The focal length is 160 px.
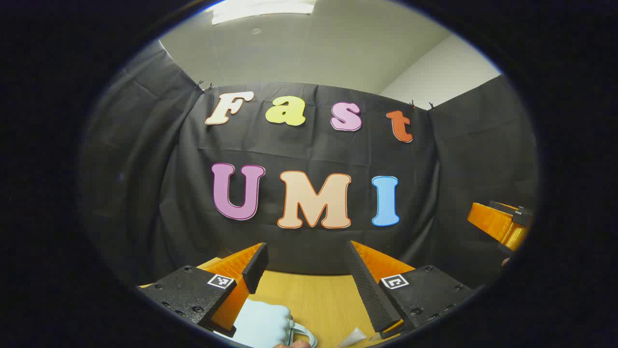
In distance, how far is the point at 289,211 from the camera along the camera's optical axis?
0.676m

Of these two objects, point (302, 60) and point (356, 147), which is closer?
point (356, 147)

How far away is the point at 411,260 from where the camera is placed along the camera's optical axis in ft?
2.101

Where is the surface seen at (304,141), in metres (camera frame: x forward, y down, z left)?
(0.727, -0.197, 0.017)

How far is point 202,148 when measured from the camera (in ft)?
2.297

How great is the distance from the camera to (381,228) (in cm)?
67.9

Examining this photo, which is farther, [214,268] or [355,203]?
[355,203]

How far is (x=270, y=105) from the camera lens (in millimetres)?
759

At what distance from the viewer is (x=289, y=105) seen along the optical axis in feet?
2.558

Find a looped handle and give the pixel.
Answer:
(304,332)

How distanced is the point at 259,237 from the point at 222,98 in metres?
0.980

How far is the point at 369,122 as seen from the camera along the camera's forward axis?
77.2cm

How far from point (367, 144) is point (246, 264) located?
0.793m

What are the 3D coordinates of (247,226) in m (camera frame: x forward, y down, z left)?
(0.668, 0.267, 0.293)

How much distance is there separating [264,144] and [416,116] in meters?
1.033

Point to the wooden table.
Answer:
(318, 299)

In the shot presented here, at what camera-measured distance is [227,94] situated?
2.589ft

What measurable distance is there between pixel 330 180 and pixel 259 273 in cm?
61.5
